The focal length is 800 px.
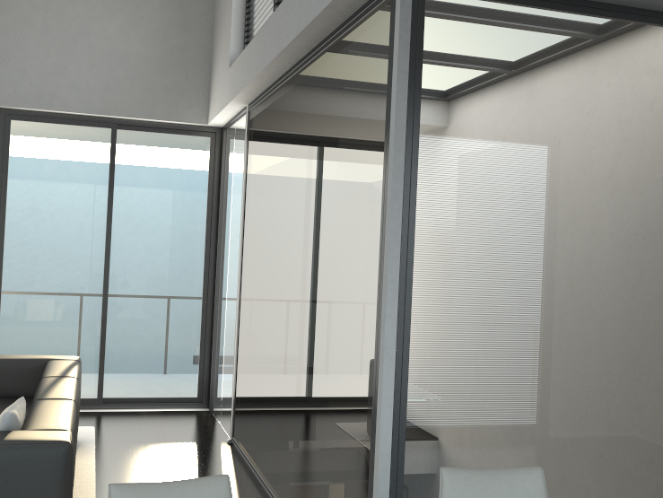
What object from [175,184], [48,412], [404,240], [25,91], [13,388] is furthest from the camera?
[175,184]

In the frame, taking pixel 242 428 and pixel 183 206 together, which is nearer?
pixel 242 428

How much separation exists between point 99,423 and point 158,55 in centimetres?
336

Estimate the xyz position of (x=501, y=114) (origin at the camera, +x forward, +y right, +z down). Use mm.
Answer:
(3326, 709, -563)

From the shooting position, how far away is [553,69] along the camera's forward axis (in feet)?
11.1

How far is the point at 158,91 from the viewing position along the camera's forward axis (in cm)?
736

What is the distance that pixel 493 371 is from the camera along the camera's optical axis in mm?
3330

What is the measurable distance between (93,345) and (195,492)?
18.4ft

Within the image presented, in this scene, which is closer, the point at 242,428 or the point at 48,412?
the point at 48,412

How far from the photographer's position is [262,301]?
5.48 metres

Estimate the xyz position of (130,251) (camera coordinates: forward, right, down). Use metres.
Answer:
(7.43, -1.88, 0.02)

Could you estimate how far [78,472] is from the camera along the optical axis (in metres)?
5.31

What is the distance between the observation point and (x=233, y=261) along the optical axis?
22.0 feet

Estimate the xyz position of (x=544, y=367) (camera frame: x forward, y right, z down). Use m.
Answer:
(3.40, 0.90, 0.50)

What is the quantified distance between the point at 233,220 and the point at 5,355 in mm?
2104

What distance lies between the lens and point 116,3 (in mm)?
7243

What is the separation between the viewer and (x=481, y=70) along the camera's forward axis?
330 centimetres

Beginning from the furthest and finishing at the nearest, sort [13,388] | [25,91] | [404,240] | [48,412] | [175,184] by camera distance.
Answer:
[175,184]
[25,91]
[13,388]
[48,412]
[404,240]

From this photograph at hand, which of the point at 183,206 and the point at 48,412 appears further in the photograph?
the point at 183,206

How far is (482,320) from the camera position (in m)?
3.31

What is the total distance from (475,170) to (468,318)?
2.01 feet

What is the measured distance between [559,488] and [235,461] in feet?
9.69

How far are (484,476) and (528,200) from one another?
1.43 m
